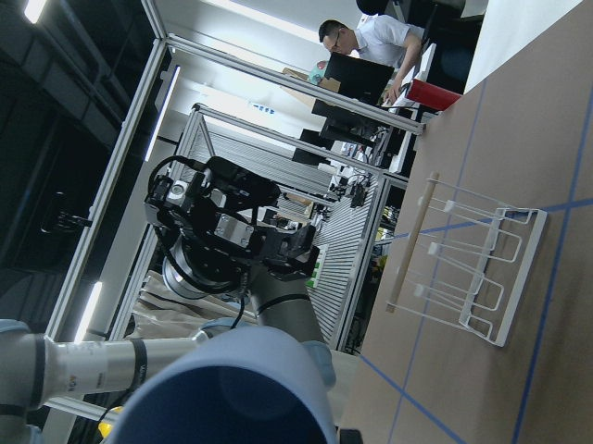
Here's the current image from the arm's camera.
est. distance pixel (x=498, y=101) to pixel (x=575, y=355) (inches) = 25
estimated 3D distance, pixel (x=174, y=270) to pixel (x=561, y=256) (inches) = 21
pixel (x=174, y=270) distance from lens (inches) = 21
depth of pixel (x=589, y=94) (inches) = 26
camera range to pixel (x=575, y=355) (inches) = 20
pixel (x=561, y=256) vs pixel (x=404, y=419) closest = pixel (x=561, y=256)
